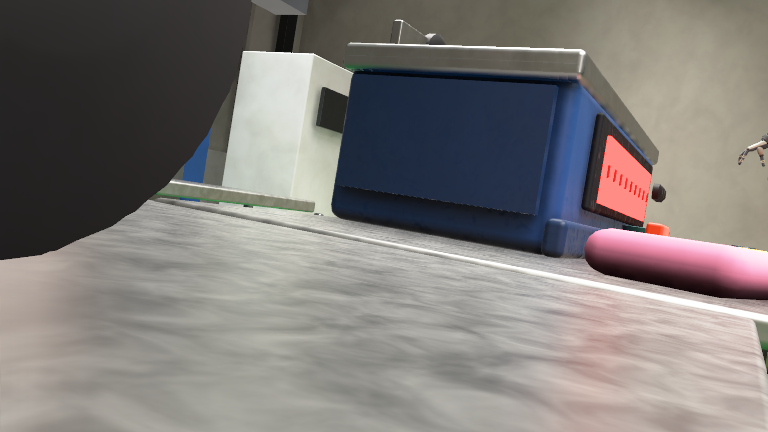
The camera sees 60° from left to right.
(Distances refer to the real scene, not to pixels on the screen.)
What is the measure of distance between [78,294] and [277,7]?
26.0 cm

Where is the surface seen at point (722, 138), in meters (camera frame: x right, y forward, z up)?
(3.069, 6.035, 0.703)

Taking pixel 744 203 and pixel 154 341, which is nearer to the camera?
pixel 154 341

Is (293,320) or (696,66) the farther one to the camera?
(696,66)

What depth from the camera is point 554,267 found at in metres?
1.244

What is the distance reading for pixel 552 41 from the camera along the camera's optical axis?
6.828 meters

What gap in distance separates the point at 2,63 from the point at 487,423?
208 mm

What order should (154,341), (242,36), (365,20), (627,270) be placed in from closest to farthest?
(154,341) → (242,36) → (627,270) → (365,20)

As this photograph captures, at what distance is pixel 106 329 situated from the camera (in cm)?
30.0

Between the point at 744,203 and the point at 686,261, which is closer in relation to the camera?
the point at 686,261

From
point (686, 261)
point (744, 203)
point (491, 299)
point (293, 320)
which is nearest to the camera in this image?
point (293, 320)

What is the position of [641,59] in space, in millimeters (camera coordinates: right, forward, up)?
(2478, 6407, 1506)

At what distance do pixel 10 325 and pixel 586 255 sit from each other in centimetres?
113.4

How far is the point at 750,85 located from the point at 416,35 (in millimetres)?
4899

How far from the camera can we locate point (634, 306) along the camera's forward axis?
0.827m

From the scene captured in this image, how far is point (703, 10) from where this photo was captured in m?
6.175

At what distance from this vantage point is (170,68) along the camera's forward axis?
279 mm

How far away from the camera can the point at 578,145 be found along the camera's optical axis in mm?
1763

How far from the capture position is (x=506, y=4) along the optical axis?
708.7 cm

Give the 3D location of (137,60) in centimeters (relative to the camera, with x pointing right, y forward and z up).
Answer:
(-9.5, 25.6, 6.0)

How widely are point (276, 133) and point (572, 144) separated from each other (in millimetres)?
4416

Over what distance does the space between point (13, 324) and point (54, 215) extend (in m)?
0.061

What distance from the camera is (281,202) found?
13.941 feet
